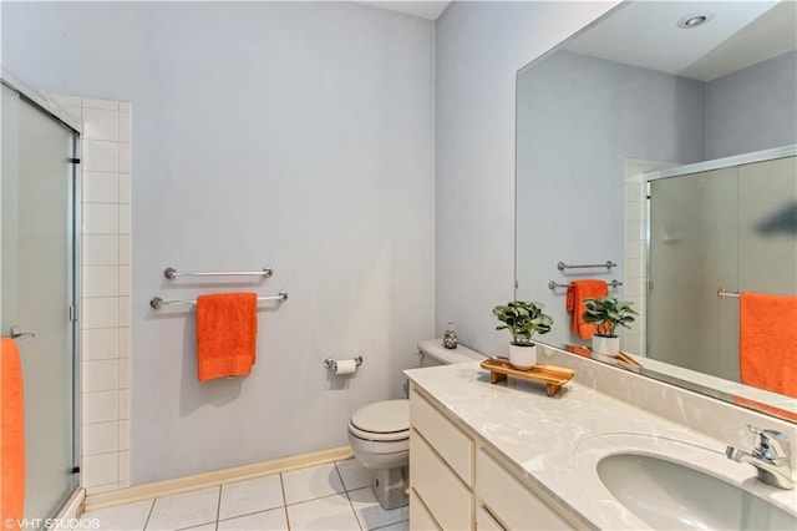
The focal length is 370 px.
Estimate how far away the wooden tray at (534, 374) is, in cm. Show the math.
Edge pixels: (480, 363), (572, 378)
True span ≈ 31.7 cm
Apparent span = √((572 − 480)² + (378 − 363)²) = 93 px
Distance from the camera = focal length × true span / apparent span = 370 × 31.7 / 93 = 126.1 cm
